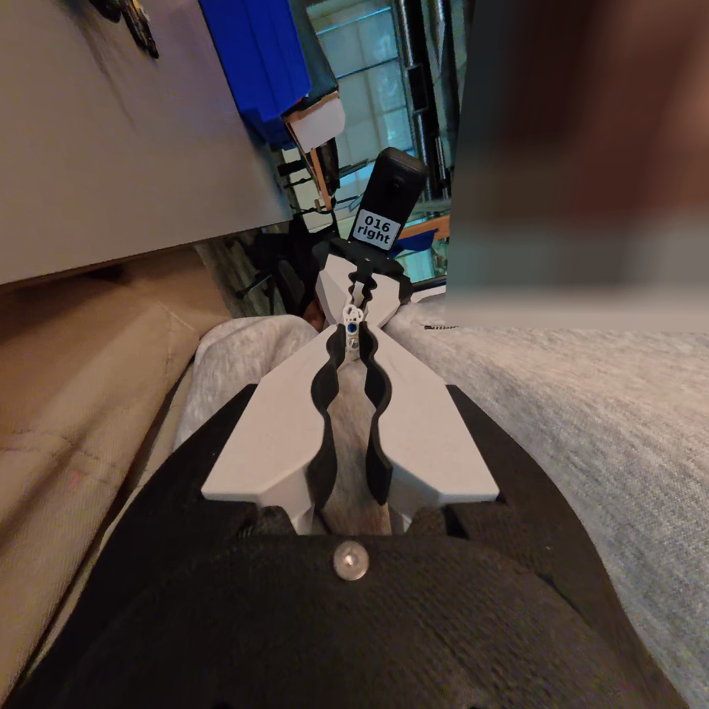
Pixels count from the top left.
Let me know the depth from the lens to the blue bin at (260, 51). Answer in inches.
14.8 inches.

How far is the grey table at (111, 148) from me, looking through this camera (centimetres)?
13.5 centimetres.

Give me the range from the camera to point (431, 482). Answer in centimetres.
6.6 centimetres.

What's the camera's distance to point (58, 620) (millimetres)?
94 millimetres.

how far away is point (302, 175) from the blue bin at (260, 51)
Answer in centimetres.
403.9 centimetres.

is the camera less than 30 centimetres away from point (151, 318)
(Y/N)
Y.

